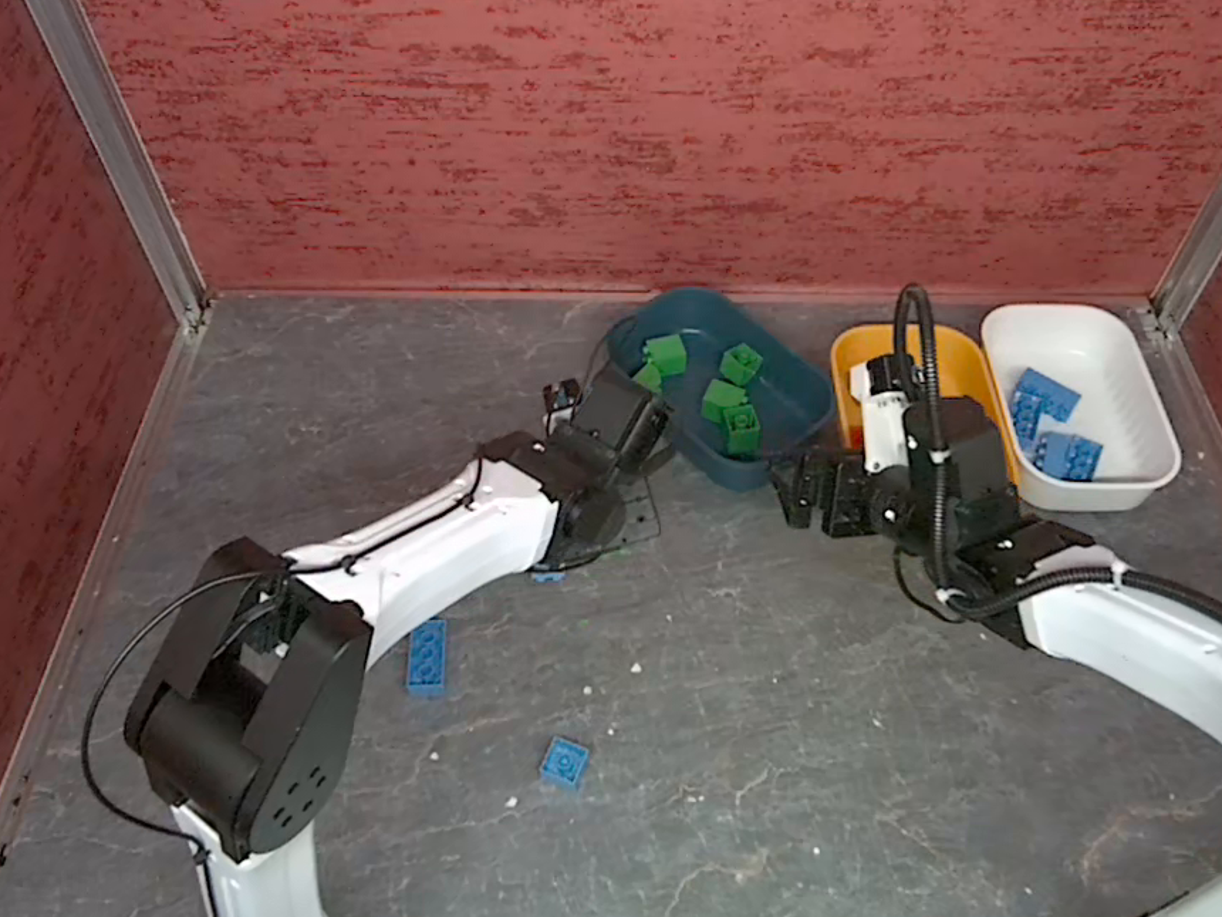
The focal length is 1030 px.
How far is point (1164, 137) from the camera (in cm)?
109.4
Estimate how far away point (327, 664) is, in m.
0.476
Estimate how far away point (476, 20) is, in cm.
98.0
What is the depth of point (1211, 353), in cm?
120.8
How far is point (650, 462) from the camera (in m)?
0.793
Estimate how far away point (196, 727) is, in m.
0.500
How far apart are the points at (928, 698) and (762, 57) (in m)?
0.629
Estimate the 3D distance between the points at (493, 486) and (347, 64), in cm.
58.7
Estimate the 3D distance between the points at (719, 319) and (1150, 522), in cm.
49.1
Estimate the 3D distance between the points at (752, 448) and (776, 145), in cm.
32.3
